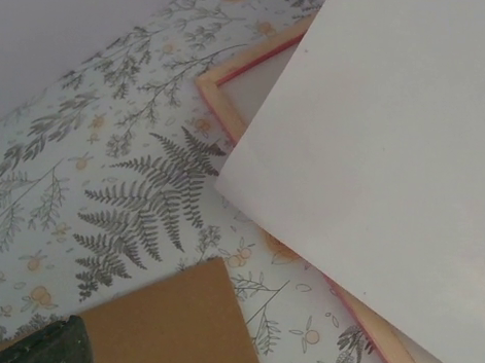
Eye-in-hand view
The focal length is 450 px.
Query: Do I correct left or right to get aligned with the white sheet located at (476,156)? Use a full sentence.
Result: With the gripper as reference, the white sheet located at (476,156) sits to the right.
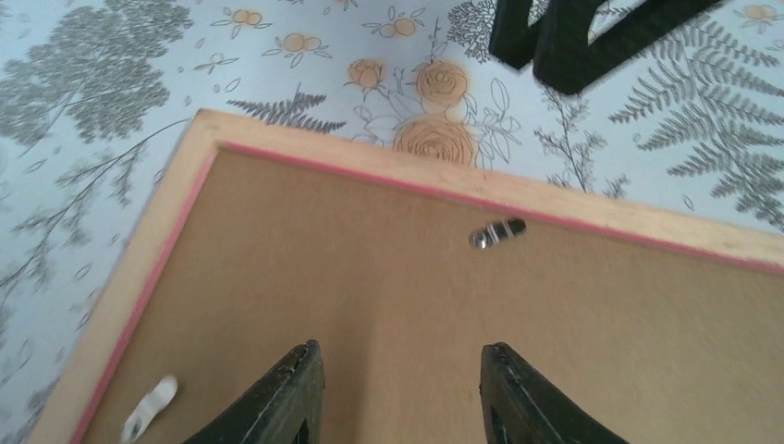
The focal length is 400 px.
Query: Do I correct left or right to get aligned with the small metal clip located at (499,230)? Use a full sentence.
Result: With the gripper as reference, the small metal clip located at (499,230) sits to the right.
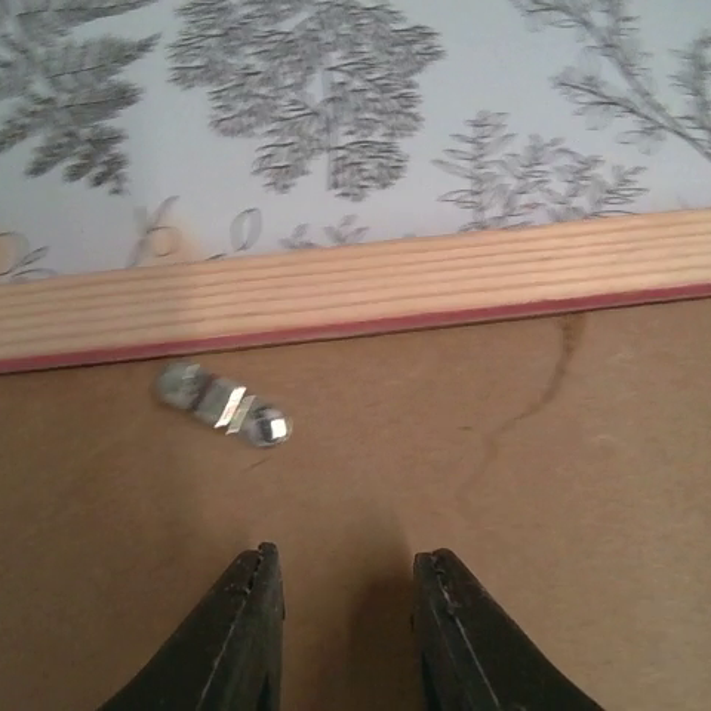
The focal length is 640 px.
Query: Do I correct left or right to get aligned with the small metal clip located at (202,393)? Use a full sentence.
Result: With the gripper as reference, the small metal clip located at (202,393) sits to the left.
